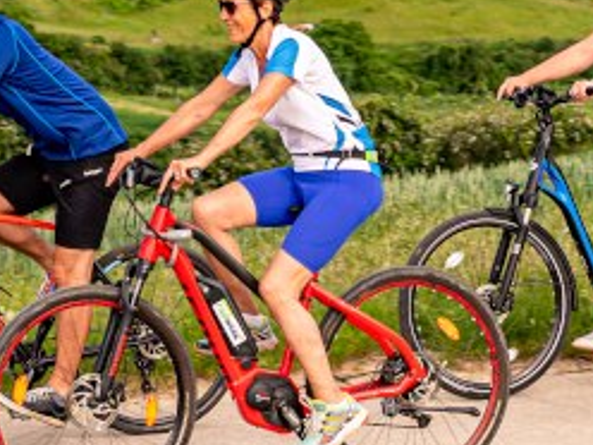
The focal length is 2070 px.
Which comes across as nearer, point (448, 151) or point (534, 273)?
point (534, 273)

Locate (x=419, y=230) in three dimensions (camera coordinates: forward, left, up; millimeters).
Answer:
(12249, -730, -50)

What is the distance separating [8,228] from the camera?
26.8 feet

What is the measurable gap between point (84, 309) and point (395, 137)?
4987 cm

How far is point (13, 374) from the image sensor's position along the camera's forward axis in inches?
307

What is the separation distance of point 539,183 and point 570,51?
2.56 ft

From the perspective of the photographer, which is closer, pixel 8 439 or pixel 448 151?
pixel 8 439

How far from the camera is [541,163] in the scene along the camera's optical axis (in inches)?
342

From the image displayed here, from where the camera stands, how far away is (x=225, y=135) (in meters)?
6.95

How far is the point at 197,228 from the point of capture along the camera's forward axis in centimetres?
733

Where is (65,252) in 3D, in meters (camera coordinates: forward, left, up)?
(8.10, 0.90, -0.12)

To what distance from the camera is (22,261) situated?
12.7 meters

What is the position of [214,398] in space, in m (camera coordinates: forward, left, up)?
(8.19, 0.32, -0.69)

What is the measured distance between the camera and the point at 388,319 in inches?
304

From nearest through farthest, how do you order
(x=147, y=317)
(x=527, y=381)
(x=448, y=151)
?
(x=147, y=317), (x=527, y=381), (x=448, y=151)

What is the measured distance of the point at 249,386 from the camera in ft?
23.7

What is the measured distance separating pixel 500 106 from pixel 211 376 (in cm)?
5295

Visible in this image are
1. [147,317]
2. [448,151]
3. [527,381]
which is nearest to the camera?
[147,317]

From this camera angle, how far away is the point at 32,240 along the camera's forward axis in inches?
322

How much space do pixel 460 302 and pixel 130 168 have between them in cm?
131

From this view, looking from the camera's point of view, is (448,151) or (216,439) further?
(448,151)

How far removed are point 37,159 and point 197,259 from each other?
101cm

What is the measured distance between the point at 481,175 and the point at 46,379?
16.0 metres
